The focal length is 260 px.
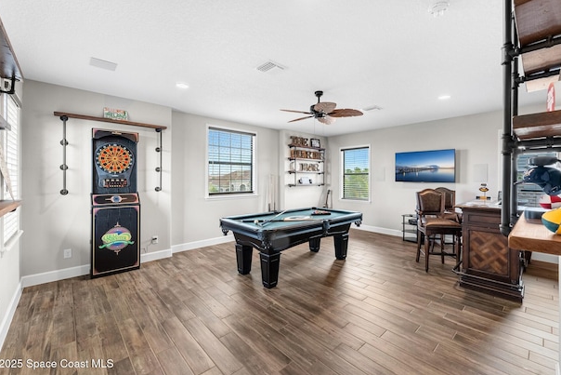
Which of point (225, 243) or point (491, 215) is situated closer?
point (491, 215)

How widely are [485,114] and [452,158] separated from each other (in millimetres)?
958

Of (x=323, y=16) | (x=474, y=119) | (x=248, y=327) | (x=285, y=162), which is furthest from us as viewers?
(x=285, y=162)

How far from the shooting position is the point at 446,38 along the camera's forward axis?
231 centimetres

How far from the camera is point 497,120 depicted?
15.3 ft

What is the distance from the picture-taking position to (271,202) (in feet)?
21.2

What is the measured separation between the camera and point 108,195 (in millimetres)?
3891

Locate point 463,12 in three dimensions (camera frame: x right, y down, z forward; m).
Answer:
(1.43, -1.36, 1.95)

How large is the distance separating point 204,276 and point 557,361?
363cm

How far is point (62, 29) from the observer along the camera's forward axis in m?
2.27

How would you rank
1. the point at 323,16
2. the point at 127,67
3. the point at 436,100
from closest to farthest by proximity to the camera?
the point at 323,16
the point at 127,67
the point at 436,100

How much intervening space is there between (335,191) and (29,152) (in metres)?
6.35

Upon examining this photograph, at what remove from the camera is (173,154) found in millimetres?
4882

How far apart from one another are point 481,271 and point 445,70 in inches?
96.6

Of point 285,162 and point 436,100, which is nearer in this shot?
point 436,100

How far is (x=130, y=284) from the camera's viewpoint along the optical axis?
3.50 m

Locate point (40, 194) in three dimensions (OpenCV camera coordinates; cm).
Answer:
(-322, 8, 354)

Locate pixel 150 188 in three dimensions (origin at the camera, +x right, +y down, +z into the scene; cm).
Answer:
(-219, 1, 443)

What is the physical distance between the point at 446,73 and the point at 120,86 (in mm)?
4255

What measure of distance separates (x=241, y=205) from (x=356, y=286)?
130 inches

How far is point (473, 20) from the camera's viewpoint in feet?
6.70

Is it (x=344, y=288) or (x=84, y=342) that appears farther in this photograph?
(x=344, y=288)

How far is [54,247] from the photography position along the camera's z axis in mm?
3645
